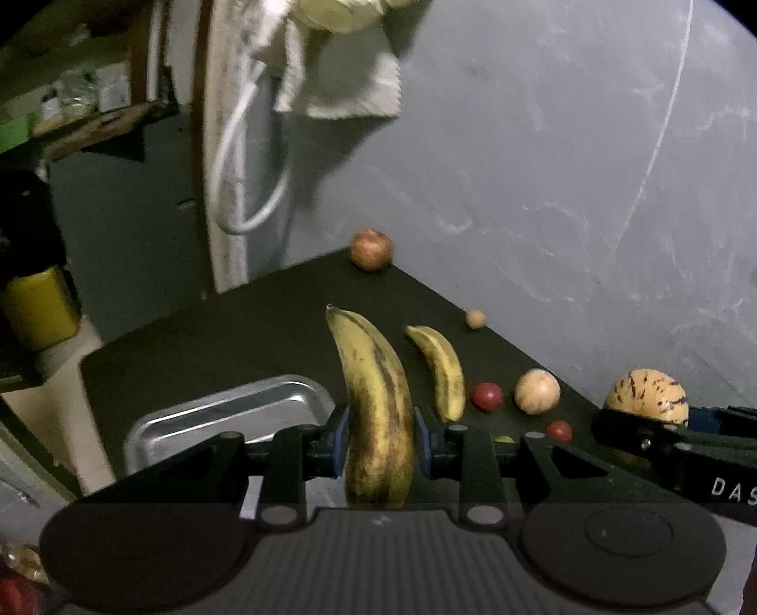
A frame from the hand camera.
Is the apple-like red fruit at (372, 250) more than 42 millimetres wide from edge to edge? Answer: yes
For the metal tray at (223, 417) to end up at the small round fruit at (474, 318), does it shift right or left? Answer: right
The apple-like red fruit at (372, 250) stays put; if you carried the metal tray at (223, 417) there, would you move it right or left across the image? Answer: right
